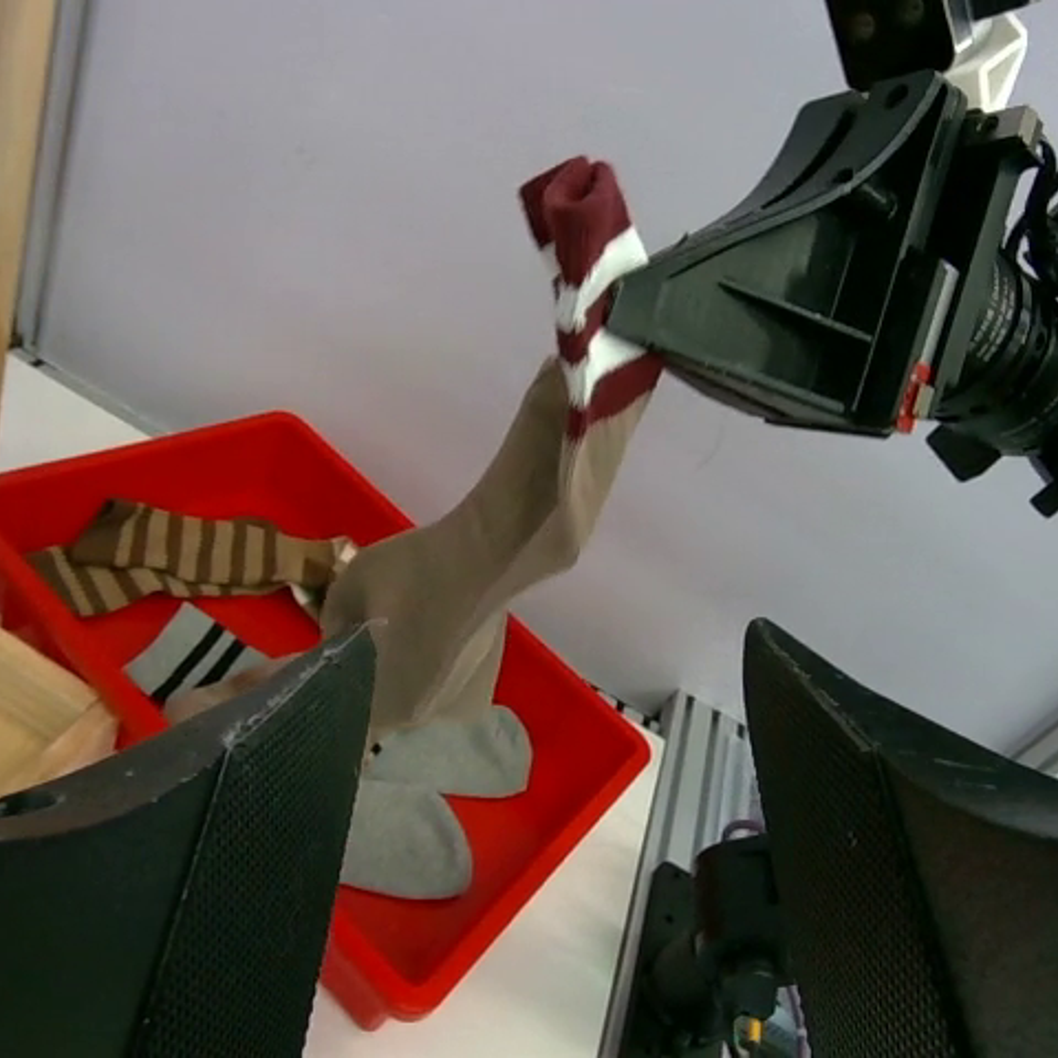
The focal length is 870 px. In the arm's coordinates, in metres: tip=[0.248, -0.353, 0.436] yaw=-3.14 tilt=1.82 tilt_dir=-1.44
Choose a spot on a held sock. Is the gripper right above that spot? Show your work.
Held sock: at (505, 516)
Going straight down, the gripper lands: below the picture
Error right in the picture ≈ 0.003 m
Error up in the picture ≈ 0.093 m
Picture right, in the arm's axes = (cos(yaw), sin(yaw)) = (cos(-3.14), sin(-3.14)) = (-1.000, -0.002)
Picture up, in the arm's axes = (-sin(yaw), cos(yaw)) = (0.002, -1.000)
Move = error right * picture right + error up * picture up = 0.003 * (-1.000, -0.002) + 0.093 * (0.002, -1.000) = (-0.003, -0.093) m
New position = tip + move = (0.248, -0.353) + (-0.003, -0.093) = (0.245, -0.446) m
Distance to move = sqrt((-0.003)^2 + (-0.093)^2) = 0.093 m
Lined up (within 0.02 m)? 0.093 >= 0.02, so no
